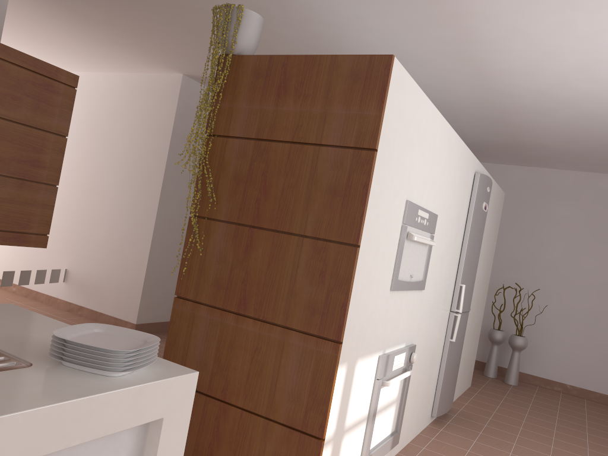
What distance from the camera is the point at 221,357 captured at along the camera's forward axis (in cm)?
240

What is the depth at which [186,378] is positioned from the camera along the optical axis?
1350mm

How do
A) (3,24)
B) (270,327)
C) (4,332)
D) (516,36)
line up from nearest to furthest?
(4,332) < (270,327) < (516,36) < (3,24)

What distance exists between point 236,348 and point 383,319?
0.73 metres

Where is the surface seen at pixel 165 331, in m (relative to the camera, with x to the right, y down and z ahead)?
(-1.39, 1.04, 5.30)

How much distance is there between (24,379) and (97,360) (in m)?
0.16

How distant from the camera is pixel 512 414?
4570mm

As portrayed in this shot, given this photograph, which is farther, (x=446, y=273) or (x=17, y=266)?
(x=17, y=266)

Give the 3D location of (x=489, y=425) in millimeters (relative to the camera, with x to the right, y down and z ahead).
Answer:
(1456, 1550, 4133)

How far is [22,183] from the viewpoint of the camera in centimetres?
337

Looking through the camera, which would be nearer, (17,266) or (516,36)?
(516,36)

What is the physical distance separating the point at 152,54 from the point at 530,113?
319 centimetres

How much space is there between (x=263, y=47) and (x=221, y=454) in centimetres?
277

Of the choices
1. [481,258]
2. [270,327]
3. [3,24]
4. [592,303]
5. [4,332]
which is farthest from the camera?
[592,303]

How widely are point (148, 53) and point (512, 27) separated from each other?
300 cm

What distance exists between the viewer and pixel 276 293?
7.55 ft

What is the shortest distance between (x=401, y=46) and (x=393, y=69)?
129 cm

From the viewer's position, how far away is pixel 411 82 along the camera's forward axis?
240 centimetres

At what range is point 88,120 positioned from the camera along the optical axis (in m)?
5.53

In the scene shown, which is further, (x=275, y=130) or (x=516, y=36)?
(x=516, y=36)

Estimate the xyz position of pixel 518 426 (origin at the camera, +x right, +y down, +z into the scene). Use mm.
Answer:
(1725, 1601, 4243)

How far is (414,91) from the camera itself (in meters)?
2.45

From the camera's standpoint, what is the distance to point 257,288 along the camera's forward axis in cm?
235
